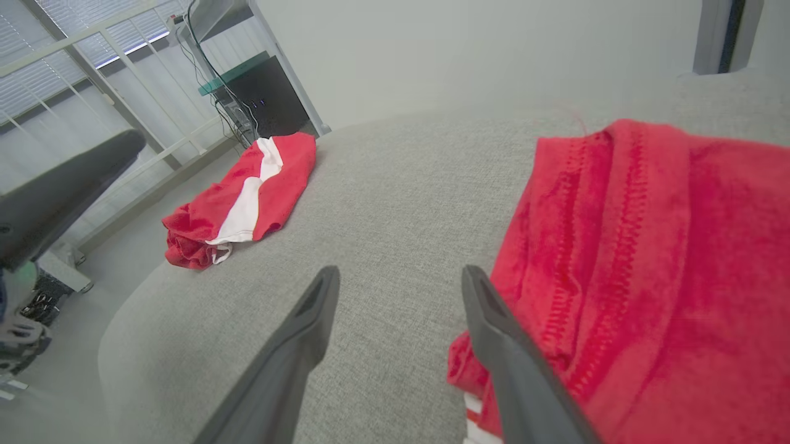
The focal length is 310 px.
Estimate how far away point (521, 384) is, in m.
0.07
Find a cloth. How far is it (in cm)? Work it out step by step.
Pixel: (239, 210)
Opposite edges: (173, 264), (315, 144)
Apparent size = sqrt((315 - 173)^2 + (264 - 144)^2) = 186 px
True size ≈ 21.2 cm
Depth = focal length * true size / apparent size = 310 * 21.2 / 186 = 35.3 cm
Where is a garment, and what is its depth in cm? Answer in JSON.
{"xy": [640, 276], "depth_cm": 7.9}
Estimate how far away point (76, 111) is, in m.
2.22
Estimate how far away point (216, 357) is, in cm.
20.9
